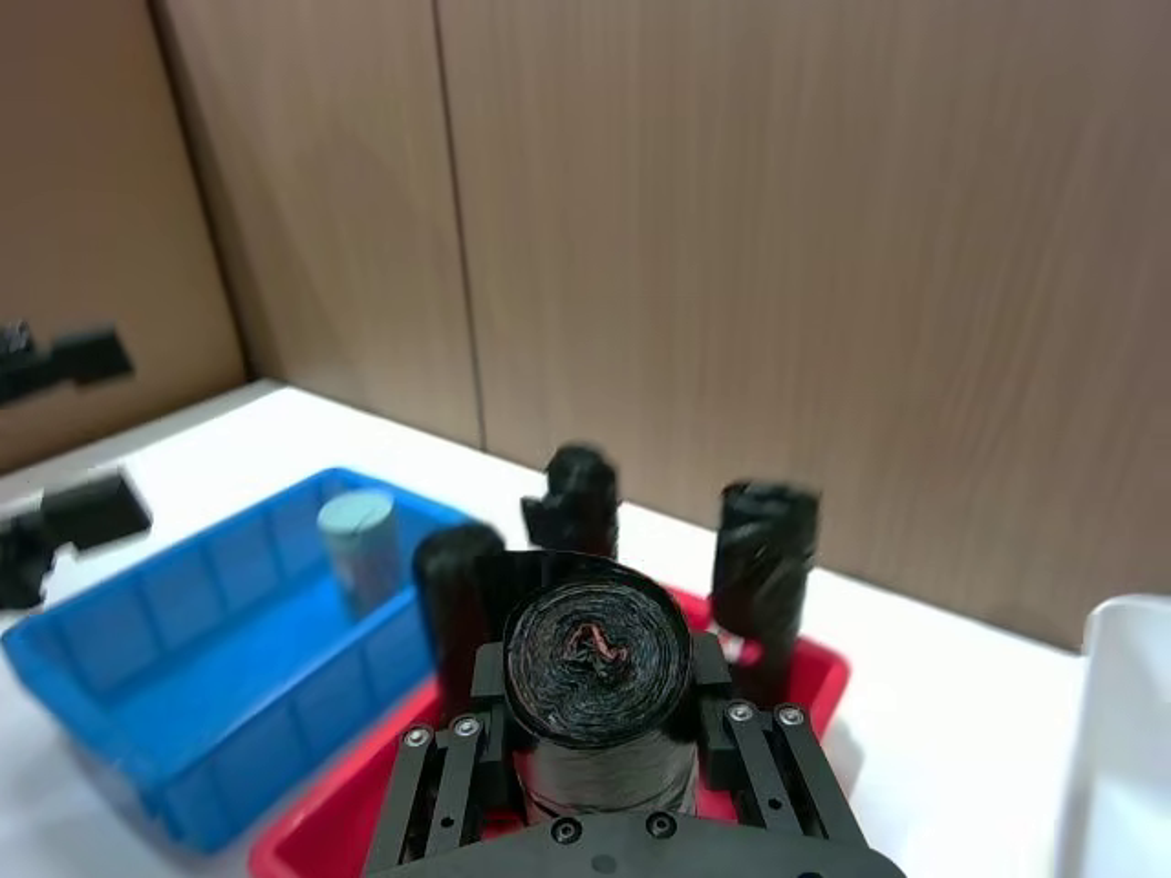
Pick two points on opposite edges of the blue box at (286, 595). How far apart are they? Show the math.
True size: about 23.2 cm
Endpoints: (95, 755), (410, 493)
Apparent size = sqrt((410 - 95)^2 + (755 - 493)^2) = 410 px
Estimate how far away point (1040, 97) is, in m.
0.353
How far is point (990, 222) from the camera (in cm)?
38.7
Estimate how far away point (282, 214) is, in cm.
74.3
